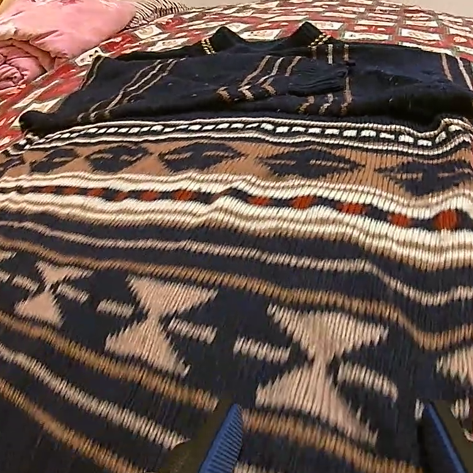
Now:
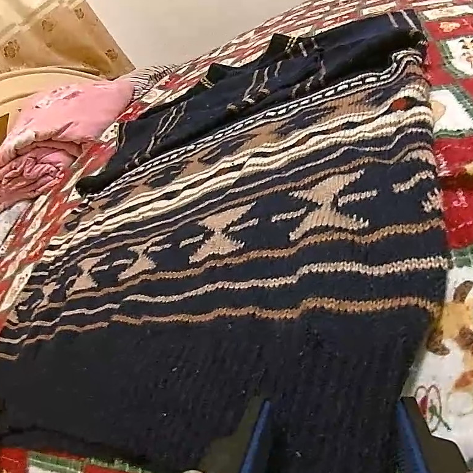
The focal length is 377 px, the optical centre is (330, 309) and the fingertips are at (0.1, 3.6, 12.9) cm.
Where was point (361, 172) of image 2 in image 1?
[382, 333]
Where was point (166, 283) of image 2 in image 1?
[71, 365]
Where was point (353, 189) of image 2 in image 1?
[365, 359]
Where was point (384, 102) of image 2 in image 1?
[425, 198]
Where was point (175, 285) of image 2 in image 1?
[83, 377]
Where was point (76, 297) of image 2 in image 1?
out of view
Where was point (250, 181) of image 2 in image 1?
[216, 239]
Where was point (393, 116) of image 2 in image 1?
[435, 235]
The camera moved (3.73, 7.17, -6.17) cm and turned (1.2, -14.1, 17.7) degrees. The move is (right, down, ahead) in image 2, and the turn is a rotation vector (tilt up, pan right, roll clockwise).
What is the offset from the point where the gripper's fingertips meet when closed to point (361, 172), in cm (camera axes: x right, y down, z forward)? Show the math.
Match in image 1: (382, 333)
Lens distortion: small
Corrected for the turn = (382, 333) rotated by (-1.2, 14.1, -17.7) degrees = (487, 310)
Disparity in y = 310 - 172 = 138 px
Pixels from centre = 310 - 309 = 1 px
Depth = (focal length · move down - pixels from centre · move ahead) / disparity = (377 · 7.17 - 1 · (-6.17)) / 138 = (2703.09 - (-6.17)) / 138 = 2709.26 / 138 = 19.6 cm
Right of the camera ≈ 1.7 cm
Down from the camera ≈ -7.5 cm
From the fingertips = (right, down, depth) - fingertips = (1.7, -7.5, 19.6) - (0.1, 3.6, 12.9) = (1.6, -11.1, 6.7) cm
Would the fingertips close on that exact spot? no
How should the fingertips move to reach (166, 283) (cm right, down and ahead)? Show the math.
Match in image 1: (71, 365)
Lens distortion: too large to triangulate
Depth ≈ 21.5 cm
Right of the camera ≈ -10.0 cm
Down from the camera ≈ -1.5 cm
From the fingertips = (right, down, depth) - fingertips = (-10.0, -1.5, 21.5) - (0.1, 3.6, 12.9) = (-10.1, -5.1, 8.6) cm
Would the fingertips close on that exact spot? no
